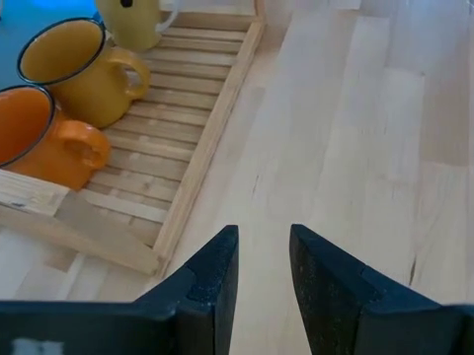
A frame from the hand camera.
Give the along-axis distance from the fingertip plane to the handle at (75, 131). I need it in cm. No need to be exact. 22 centimetres.
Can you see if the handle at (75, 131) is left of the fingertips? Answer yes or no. Yes.
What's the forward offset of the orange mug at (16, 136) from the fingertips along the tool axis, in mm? 260 millimetres.
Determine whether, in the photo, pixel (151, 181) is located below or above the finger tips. Above.
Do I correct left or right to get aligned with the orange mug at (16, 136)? Left.
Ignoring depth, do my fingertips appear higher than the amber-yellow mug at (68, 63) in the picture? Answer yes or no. No.
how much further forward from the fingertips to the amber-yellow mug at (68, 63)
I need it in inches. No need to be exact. 13 inches.
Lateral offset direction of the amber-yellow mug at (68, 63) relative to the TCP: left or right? Left.
